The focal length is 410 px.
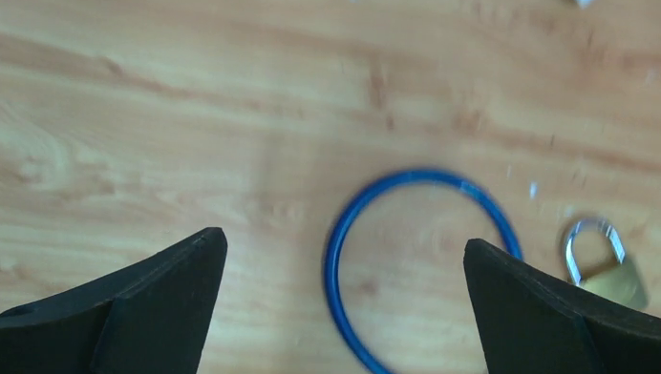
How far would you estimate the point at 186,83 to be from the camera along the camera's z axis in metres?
0.332

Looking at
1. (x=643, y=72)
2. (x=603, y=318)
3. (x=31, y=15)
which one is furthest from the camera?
(x=643, y=72)

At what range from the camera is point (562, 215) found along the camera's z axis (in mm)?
370

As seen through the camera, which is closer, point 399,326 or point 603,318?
point 603,318

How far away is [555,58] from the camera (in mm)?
365

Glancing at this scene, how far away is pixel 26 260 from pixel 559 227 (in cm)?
44.9

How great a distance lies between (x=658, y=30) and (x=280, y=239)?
1.319 ft

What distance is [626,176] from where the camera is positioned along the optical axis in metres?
0.376

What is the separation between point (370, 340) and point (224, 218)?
16.2 cm

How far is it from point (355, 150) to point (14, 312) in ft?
0.944

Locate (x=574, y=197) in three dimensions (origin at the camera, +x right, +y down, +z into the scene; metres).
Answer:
(0.226, 0.010, 0.371)

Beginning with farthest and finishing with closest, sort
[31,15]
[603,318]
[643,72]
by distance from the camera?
[643,72]
[31,15]
[603,318]

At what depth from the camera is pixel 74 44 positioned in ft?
1.058

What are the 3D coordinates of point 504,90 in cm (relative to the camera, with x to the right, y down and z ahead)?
(15.5, -8.6, 36.1)

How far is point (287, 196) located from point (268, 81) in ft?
0.311

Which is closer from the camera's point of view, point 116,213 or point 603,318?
point 603,318

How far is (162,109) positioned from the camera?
33.1cm

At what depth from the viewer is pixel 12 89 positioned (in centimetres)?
31.9

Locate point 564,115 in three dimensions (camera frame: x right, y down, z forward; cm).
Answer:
(21.3, -6.5, 36.7)

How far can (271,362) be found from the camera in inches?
13.62

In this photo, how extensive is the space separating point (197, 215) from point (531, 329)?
28.8 centimetres

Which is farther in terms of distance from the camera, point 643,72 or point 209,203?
point 643,72

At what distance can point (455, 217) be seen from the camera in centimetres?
35.9
